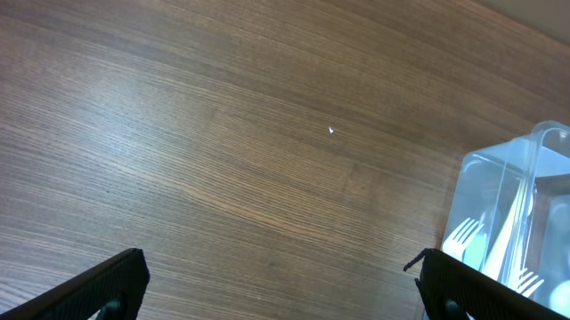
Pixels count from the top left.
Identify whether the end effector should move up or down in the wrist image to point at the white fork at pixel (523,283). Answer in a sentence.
I'd say down.
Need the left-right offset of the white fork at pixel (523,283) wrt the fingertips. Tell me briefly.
Roughly 287 mm right for the white fork at pixel (523,283).
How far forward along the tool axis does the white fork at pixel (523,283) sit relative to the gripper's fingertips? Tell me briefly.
175 mm.
